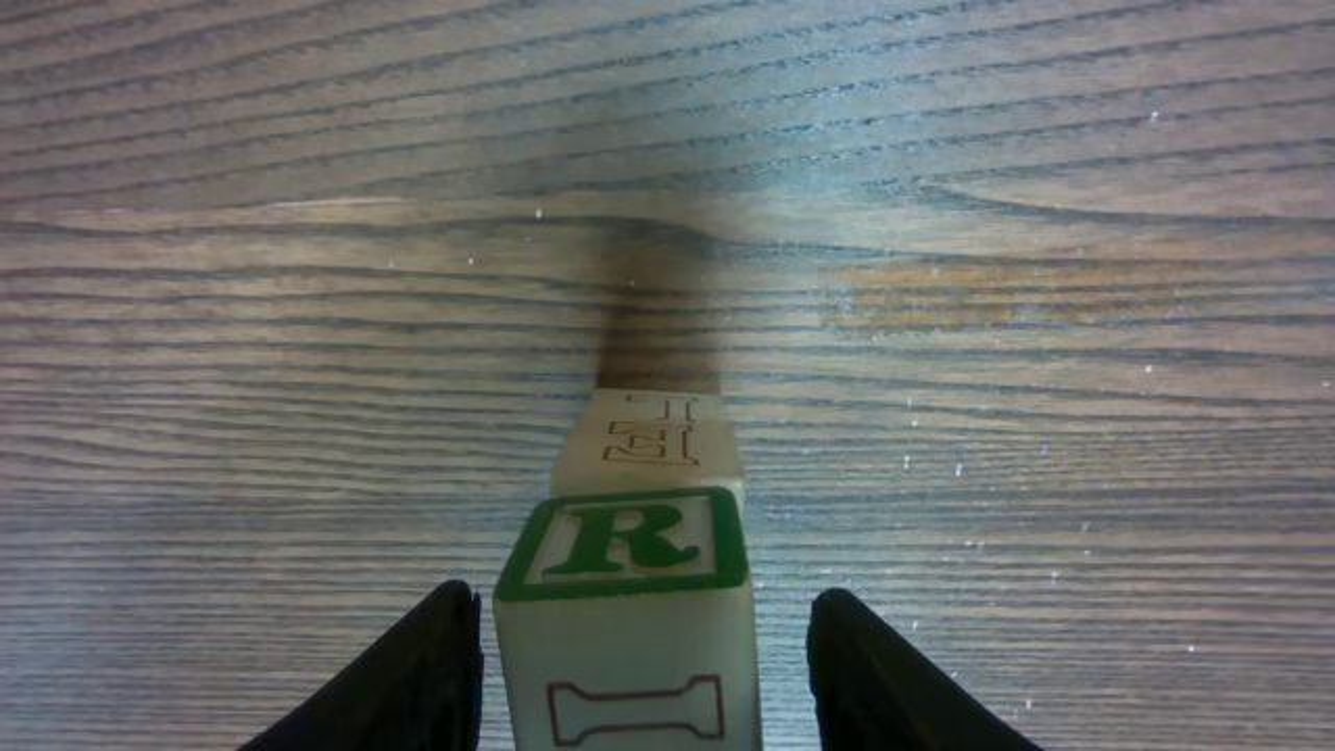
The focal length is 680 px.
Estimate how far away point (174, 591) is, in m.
0.177
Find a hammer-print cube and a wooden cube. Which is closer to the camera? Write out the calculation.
Hammer-print cube: pixel (622, 591), depth ≈ 7.6 cm
Wooden cube: pixel (651, 441), depth ≈ 11.8 cm
Compare the depths: 7.6 < 11.8
Answer: hammer-print cube
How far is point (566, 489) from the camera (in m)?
0.100
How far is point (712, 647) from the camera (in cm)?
7.6
